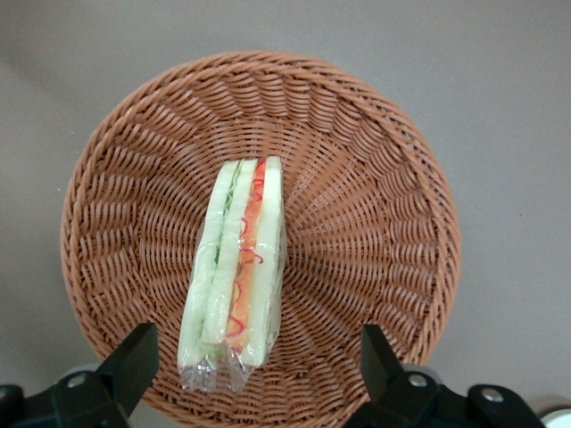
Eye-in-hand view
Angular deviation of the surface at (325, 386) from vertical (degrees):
28
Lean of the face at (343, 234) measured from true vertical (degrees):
87
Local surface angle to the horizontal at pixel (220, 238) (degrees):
46
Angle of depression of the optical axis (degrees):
82
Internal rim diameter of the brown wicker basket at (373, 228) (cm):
26.7
